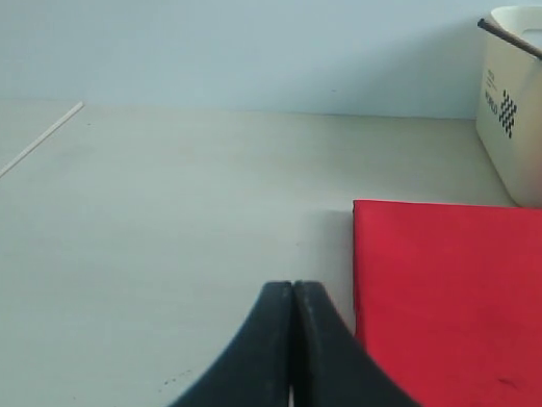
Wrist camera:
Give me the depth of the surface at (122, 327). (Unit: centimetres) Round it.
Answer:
about 37 cm
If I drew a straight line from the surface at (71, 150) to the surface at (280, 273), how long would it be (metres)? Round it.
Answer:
about 0.32 m
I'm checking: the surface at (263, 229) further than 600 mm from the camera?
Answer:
no
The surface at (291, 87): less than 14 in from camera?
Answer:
no
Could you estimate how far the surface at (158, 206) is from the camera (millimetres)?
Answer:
about 496 mm
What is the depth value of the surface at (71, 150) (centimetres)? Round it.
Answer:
about 60 cm
